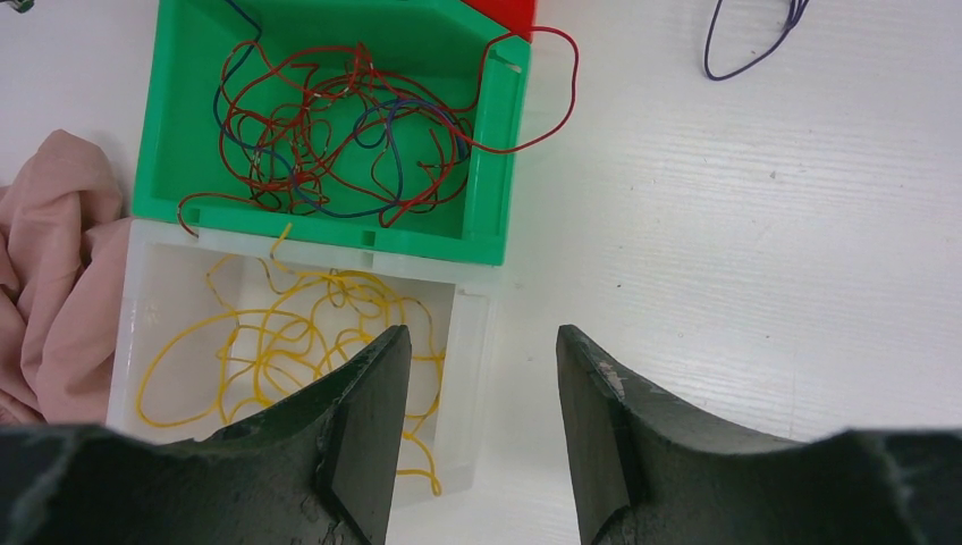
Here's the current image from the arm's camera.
Would shoving the white bin near (x=168, y=298) leftward bring it closer to the middle of the picture?
no
Measuring sideways from the white bin near (x=168, y=298), which edge of the frame, right or left, could a ruler reach only in the longest distance?
right
